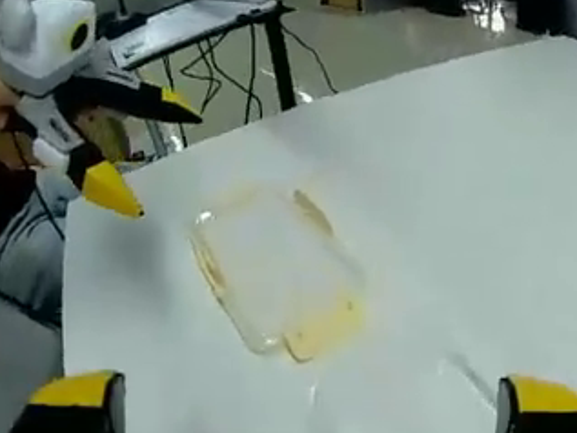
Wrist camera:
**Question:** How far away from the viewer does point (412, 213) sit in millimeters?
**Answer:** 345 millimeters

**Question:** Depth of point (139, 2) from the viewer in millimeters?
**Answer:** 4341 millimeters

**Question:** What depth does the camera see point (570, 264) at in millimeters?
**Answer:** 258 millimeters

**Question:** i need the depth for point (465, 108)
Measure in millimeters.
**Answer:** 488 millimeters

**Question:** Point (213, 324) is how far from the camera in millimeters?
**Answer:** 289 millimeters

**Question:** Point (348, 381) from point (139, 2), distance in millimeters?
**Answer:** 5489 millimeters

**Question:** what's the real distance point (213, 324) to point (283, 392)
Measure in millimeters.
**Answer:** 82 millimeters

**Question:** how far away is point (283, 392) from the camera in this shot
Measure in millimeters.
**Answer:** 237 millimeters

